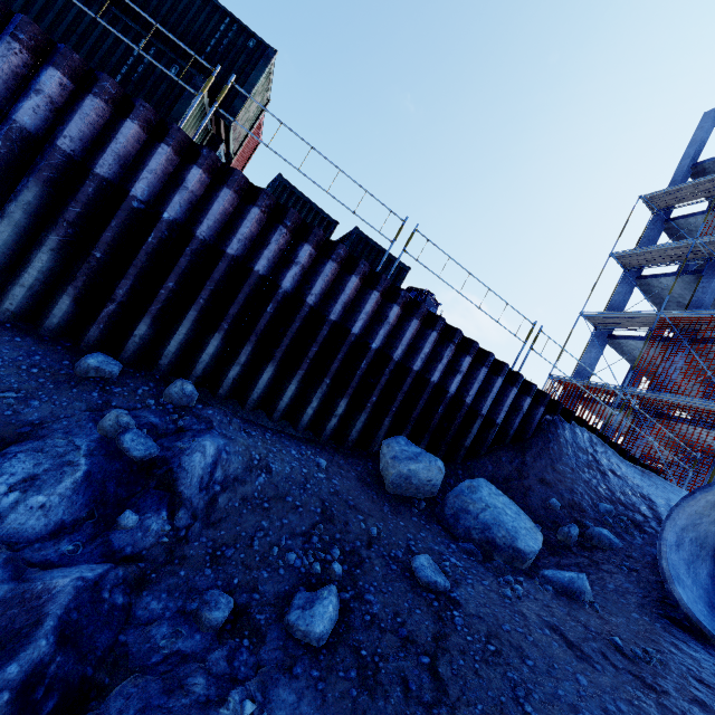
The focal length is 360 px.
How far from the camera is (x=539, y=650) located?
3.34 metres

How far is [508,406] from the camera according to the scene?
8156 millimetres

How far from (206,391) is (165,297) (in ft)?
5.29

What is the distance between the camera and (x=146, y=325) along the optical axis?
5488 millimetres

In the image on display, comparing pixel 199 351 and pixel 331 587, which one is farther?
pixel 199 351

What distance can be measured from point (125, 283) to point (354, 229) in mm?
8020

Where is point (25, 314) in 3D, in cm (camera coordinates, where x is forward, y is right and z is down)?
(505, -470, -61)

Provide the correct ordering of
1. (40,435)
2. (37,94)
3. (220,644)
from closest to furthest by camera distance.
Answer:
1. (220,644)
2. (40,435)
3. (37,94)

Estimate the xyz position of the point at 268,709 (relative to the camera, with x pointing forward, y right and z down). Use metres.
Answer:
(2.51, -0.62, 2.48)

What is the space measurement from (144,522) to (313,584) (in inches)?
70.7

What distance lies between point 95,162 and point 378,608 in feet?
22.2

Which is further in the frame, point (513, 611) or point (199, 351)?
point (199, 351)

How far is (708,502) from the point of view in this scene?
15.4ft

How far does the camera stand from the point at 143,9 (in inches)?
364

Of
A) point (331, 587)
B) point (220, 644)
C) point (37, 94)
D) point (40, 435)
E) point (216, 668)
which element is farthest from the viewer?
point (37, 94)

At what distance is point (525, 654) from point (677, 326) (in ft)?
59.1

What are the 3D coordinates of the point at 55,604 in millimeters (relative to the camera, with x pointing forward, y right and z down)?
(2498, -2112, 1729)

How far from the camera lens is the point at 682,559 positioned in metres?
4.77

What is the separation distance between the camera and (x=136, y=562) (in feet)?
10.7

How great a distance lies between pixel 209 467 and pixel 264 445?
1173mm

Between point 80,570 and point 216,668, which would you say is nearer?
point 216,668

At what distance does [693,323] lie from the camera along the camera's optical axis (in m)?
16.1

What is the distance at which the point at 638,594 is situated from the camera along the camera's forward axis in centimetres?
484
